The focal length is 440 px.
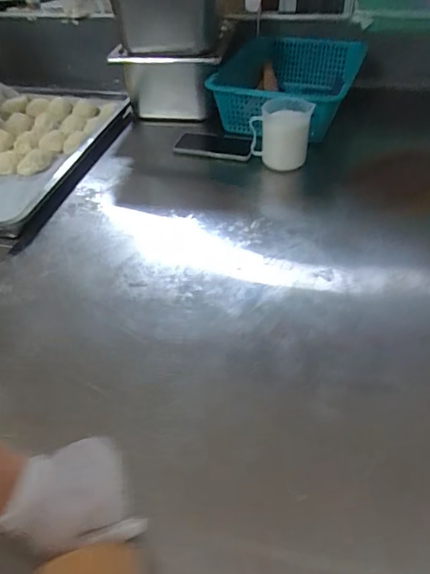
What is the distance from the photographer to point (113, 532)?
0.361m

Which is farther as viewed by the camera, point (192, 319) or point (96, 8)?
point (96, 8)

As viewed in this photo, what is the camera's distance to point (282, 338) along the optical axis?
57.0cm

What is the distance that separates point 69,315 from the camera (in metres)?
0.629

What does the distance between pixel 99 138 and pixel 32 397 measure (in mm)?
586

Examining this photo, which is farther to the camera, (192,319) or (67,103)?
(67,103)

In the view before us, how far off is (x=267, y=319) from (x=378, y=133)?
79.5 cm

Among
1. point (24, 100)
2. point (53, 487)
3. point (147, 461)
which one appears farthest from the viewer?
point (24, 100)

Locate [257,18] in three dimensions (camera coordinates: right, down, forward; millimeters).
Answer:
(100, -627, 1037)

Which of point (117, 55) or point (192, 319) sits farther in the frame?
point (117, 55)

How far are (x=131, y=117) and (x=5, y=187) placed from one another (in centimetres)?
32.9

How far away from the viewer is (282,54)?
3.500 ft

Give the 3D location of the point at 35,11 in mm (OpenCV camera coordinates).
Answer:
(-515, -788, 1274)

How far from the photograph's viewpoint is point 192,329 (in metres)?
0.599

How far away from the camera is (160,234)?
1.228 meters

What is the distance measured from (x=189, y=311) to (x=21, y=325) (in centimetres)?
23.8

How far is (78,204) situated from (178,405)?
472mm

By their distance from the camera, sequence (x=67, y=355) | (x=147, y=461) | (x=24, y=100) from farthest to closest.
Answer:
(x=24, y=100)
(x=67, y=355)
(x=147, y=461)

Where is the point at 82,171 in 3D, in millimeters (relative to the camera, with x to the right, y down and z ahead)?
(-266, -230, 889)

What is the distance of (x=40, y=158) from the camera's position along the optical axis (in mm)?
962

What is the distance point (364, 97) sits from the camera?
111.2 cm

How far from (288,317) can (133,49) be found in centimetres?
68.0

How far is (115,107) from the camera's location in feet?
3.501
